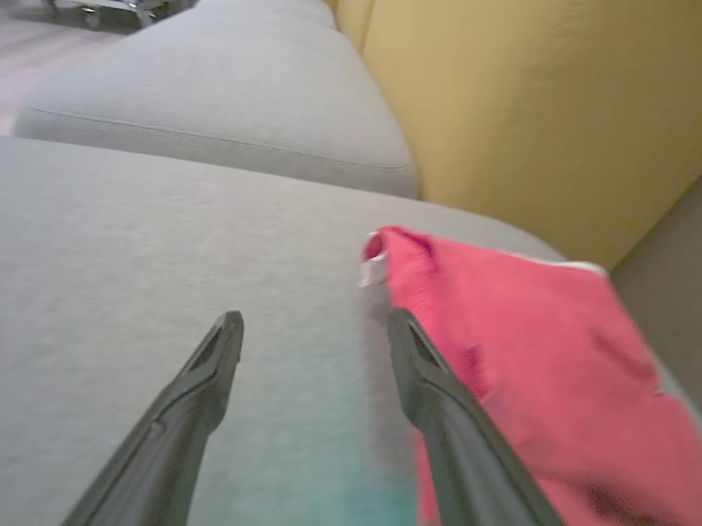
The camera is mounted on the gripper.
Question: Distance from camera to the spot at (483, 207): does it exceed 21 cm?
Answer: yes

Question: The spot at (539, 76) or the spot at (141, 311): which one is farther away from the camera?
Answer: That's the spot at (539, 76).

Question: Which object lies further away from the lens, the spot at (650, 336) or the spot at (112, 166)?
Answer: the spot at (650, 336)

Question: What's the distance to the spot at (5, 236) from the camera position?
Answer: It's 17.5 cm away.

